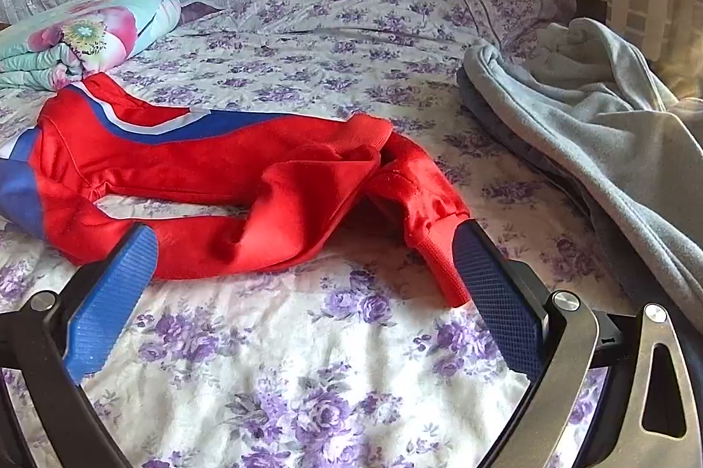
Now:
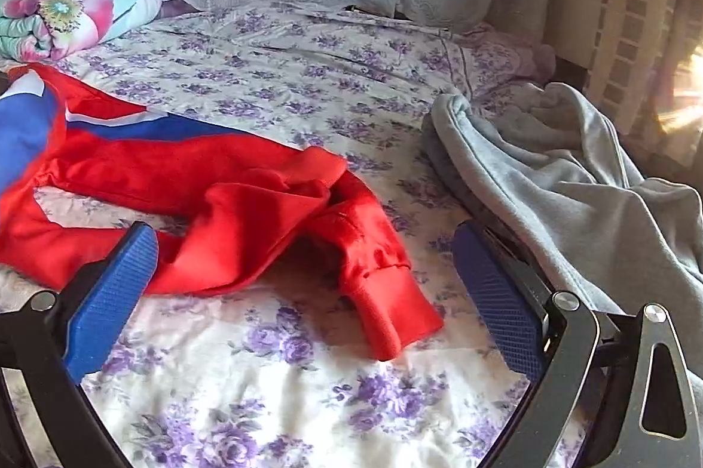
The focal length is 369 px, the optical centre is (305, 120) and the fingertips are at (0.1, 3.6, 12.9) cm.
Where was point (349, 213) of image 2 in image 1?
[402, 169]
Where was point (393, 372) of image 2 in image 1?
[467, 317]
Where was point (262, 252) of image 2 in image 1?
[324, 220]
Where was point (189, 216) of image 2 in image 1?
[249, 200]
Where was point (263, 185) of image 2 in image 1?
[316, 158]
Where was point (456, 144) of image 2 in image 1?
[493, 91]
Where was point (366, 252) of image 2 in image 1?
[424, 203]
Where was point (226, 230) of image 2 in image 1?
[287, 206]
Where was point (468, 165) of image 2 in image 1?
[508, 109]
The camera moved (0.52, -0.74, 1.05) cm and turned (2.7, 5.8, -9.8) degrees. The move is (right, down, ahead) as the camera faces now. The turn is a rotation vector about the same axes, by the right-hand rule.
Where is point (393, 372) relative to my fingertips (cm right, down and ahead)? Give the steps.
Match in image 1: (467, 317)
Lens distortion: too large to triangulate
Depth ≈ 17.1 cm
Right of the camera ≈ 5.0 cm
Down from the camera ≈ 14.5 cm
Offset = (right, down, depth) − fingertips = (5.0, 14.5, 17.1) − (0.1, 3.6, 12.9) = (4.9, 10.9, 4.2) cm
Between the fingers? no
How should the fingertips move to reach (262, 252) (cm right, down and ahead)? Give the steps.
Match in image 1: (324, 220)
Lens distortion: too large to triangulate
Depth ≈ 21.2 cm
Right of the camera ≈ -2.6 cm
Down from the camera ≈ 8.0 cm
Offset = (right, down, depth) − fingertips = (-2.6, 8.0, 21.2) − (0.1, 3.6, 12.9) = (-2.7, 4.4, 8.3) cm
Between the fingers? no
